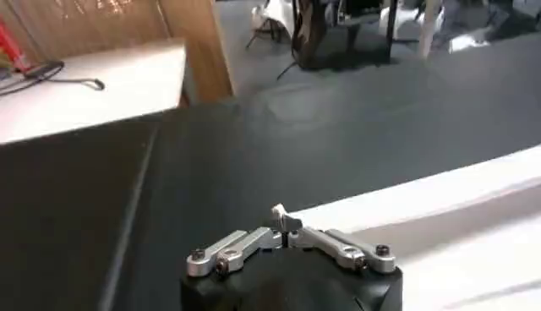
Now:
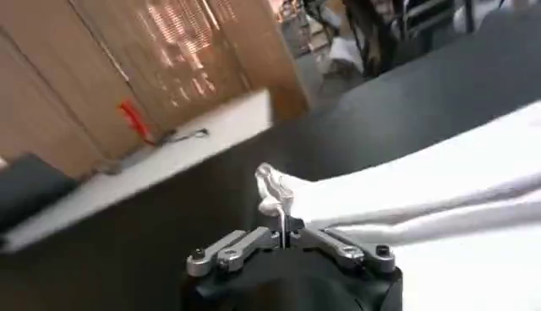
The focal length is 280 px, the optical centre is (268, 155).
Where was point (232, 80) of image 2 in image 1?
[146, 20]
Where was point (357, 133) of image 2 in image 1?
[258, 148]
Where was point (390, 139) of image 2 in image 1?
[284, 166]
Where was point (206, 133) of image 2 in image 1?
[101, 86]
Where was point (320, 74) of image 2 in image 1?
[252, 28]
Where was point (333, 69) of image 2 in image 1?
[265, 27]
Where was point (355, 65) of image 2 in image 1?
[286, 30]
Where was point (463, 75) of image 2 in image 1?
[361, 113]
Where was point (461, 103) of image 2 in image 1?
[351, 146]
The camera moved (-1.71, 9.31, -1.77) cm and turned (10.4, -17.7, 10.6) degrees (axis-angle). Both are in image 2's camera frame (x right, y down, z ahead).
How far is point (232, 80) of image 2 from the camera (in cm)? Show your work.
Match in image 1: (146, 20)
Lens distortion: small
Corrected for the turn = (146, 20) rotated by (-10.4, 17.7, -10.6) degrees = (228, 100)
Shift in y = 100 − 80 = 20 px
Pixels from centre = 100 − 155 = -55 px
Depth = (focal length × move down − pixels from centre × move ahead) / shift = (280 × 9.31 − (-55) × (-1.77)) / 20 = (2606.8 − 97.35) / 20 = 2509.45 / 20 = 125.5 cm
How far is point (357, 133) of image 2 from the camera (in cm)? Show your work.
Match in image 1: (258, 148)
Lens distortion: small
Corrected for the turn = (258, 148) rotated by (-10.4, 17.7, -10.6) degrees = (350, 194)
Shift in y = 194 − 133 = 61 px
Pixels from centre = 194 − 155 = 39 px
Depth = (focal length × move down − pixels from centre × move ahead) / shift = (280 × 9.31 − 39 × (-1.77)) / 61 = (2606.8 − (-69.03)) / 61 = 2675.83 / 61 = 43.9 cm
